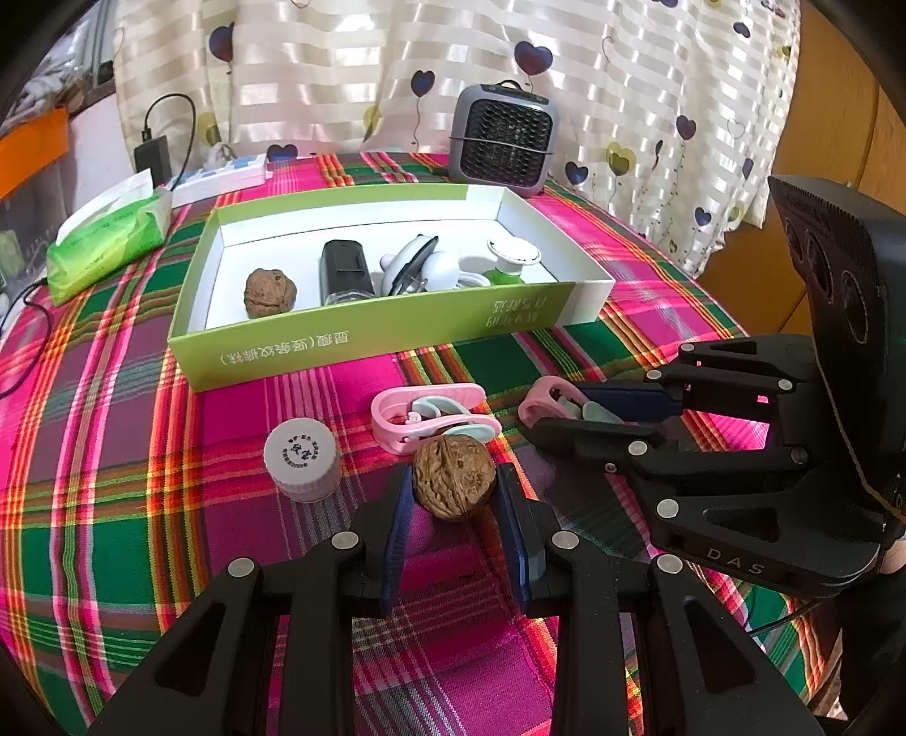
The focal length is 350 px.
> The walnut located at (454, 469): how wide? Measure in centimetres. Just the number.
2.6
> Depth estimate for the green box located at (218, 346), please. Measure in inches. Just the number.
4.7
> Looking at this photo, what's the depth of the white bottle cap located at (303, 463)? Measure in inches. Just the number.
4.2
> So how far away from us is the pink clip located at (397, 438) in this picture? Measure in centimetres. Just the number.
12.4
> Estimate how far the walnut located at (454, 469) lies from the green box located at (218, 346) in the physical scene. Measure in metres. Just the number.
0.107
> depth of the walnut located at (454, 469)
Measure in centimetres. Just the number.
10.8
